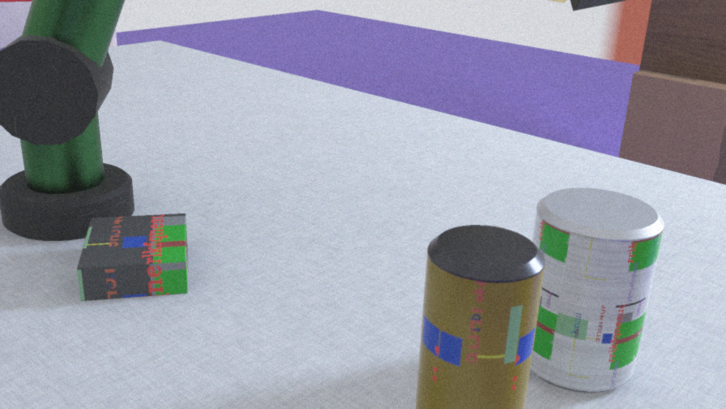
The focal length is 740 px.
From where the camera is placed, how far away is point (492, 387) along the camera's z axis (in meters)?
0.34

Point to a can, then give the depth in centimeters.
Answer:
(593, 286), 42.8 centimeters

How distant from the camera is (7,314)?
51.9cm

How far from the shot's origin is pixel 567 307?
1.439ft

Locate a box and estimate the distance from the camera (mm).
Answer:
[134,257], 546 mm

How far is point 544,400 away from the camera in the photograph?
451 mm

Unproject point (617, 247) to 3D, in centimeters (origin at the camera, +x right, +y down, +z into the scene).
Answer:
(14.2, 2.4, 41.7)

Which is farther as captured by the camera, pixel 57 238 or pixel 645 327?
pixel 57 238

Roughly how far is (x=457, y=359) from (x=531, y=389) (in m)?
0.15

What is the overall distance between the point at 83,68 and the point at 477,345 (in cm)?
40.9

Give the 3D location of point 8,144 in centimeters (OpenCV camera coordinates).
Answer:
(-40.8, -7.0, 85.7)

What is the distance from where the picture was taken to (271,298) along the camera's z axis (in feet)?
1.81

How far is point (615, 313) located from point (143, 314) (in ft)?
1.04

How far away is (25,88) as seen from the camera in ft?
1.91

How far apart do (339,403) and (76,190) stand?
1.086 ft

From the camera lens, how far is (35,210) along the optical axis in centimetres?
61.3

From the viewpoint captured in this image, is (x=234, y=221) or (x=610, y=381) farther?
(x=234, y=221)

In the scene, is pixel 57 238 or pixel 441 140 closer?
pixel 57 238

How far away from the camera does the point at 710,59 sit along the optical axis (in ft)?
6.82
